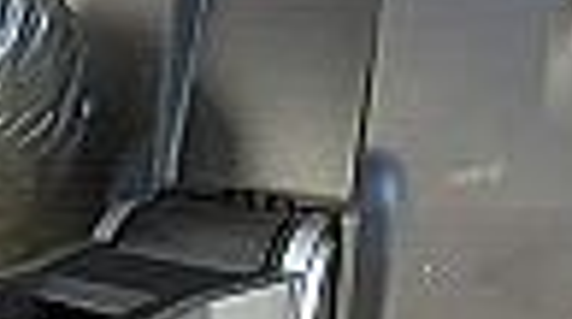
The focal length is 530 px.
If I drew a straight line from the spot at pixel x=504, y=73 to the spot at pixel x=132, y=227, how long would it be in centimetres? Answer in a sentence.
From the spot at pixel x=504, y=73 to the spot at pixel x=132, y=227 it is 29cm.
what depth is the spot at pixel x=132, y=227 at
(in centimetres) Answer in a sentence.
Measured from the camera, the spot at pixel x=132, y=227 is 38cm away.
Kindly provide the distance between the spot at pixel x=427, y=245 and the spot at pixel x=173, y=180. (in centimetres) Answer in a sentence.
The distance separating the spot at pixel x=427, y=245 and the spot at pixel x=173, y=180 is roughly 23cm.
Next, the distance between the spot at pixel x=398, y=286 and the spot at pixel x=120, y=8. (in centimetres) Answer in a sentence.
As the crow flies, the spot at pixel x=398, y=286 to the spot at pixel x=120, y=8 is 35cm.
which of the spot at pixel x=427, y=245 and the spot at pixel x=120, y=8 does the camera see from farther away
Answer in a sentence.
For the spot at pixel x=427, y=245 versus the spot at pixel x=120, y=8, the deeper object is the spot at pixel x=120, y=8.
